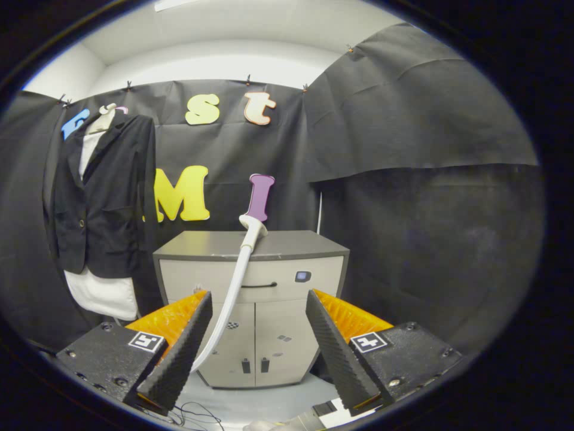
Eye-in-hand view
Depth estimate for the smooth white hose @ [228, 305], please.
339 mm.
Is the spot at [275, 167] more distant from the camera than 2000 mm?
No.
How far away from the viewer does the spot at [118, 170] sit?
407 mm.
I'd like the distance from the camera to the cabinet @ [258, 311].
459 mm.
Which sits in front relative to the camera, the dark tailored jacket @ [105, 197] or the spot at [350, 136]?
The dark tailored jacket @ [105, 197].
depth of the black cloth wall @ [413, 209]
462 mm.
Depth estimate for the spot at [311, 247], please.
512 mm.
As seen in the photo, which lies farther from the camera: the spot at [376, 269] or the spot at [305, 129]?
The spot at [305, 129].
